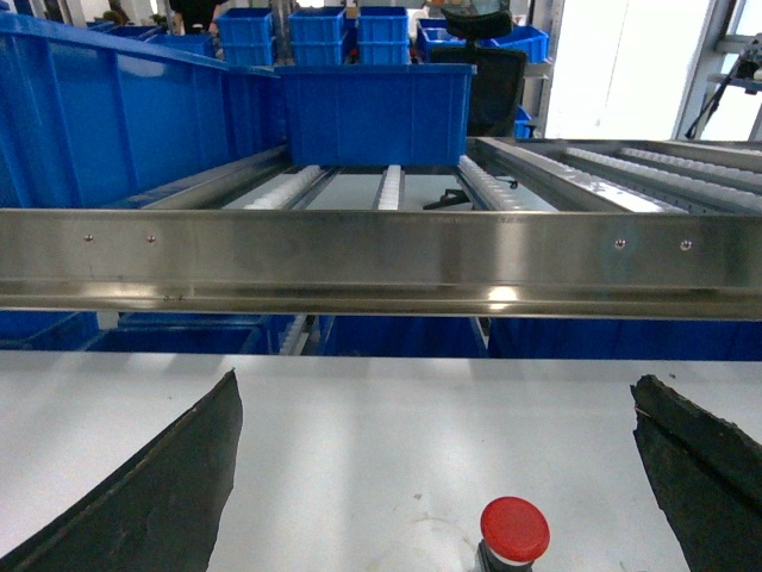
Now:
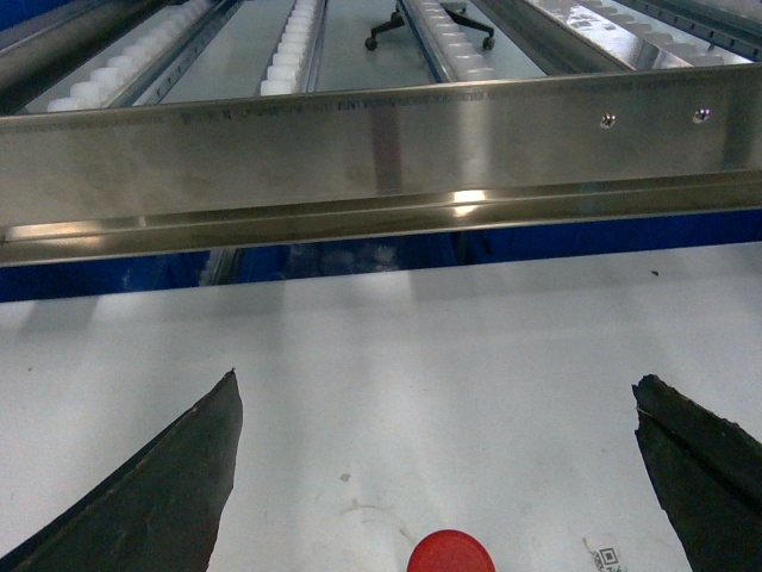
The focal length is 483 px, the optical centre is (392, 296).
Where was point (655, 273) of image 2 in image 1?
[672, 376]
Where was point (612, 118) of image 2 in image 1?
[623, 242]
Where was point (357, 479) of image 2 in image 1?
[428, 498]
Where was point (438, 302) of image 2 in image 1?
[493, 381]
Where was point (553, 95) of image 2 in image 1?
[582, 224]
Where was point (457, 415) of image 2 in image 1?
[509, 461]
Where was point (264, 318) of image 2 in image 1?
[353, 381]
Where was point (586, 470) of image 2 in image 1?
[619, 511]
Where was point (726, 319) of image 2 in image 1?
[736, 414]
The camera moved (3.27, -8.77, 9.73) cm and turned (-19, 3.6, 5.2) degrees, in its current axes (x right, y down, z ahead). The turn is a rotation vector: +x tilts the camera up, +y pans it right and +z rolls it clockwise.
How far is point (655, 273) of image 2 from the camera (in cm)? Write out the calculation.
In image 1: (672, 376)
Lens distortion: small
Without the rotation = (672, 376) rotated by (19, -3.6, -5.2) degrees = (634, 191)
Shift in y = 191 - 273 = -82 px
Pixels from centre = 191 - 296 = -105 px
Depth = (focal length × move down - pixels from centre × move ahead) / shift = (483 × (-8.77) - (-105) × 9.73) / (-82) = (-4235.91 - (-1021.65)) / (-82) = -3214.26 / (-82) = 39.2 cm
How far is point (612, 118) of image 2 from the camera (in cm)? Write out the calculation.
In image 1: (623, 242)
Lens distortion: small
Without the rotation = (623, 242) rotated by (19, -3.6, -5.2) degrees = (595, 49)
Shift in y = 49 - 118 = -69 px
Pixels from centre = 49 - 296 = -247 px
Depth = (focal length × move down - pixels from centre × move ahead) / shift = (483 × (-8.77) - (-247) × 9.73) / (-69) = (-4235.91 - (-2403.31)) / (-69) = -1832.6 / (-69) = 26.6 cm
